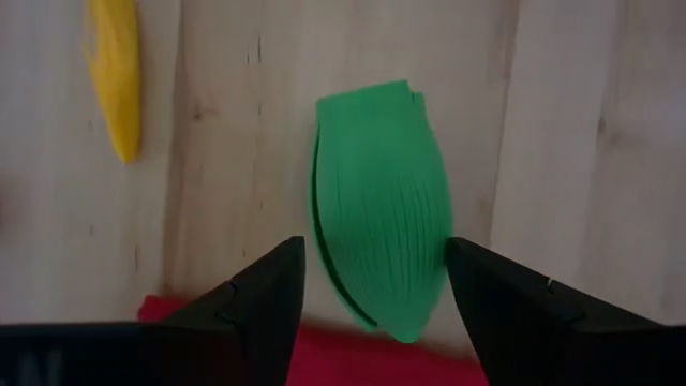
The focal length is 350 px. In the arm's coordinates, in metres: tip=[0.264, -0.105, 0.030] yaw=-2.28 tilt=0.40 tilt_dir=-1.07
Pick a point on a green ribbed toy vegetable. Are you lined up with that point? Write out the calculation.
Green ribbed toy vegetable: pixel (379, 196)
Going straight down, the gripper lands at: (377, 257)
Offset right in the picture ≈ -0.001 m
Offset up in the picture ≈ 0.019 m
Picture right, in the arm's axes = (cos(yaw), sin(yaw)) = (cos(-2.28), sin(-2.28)) = (-0.651, -0.759)
Picture up, in the arm's axes = (-sin(yaw), cos(yaw)) = (0.759, -0.651)
Move = offset right × picture right + offset up × picture up = -0.001 × (-0.651, -0.759) + 0.019 × (0.759, -0.651) = (0.015, -0.012) m
Goal = tip + move = (0.264, -0.105) + (0.015, -0.012) = (0.279, -0.117) m
Length of the move = √(0.015² + (-0.012)²) = 0.019 m
Lined up (within 0.02 m)? 0.019 < 0.02, so yes
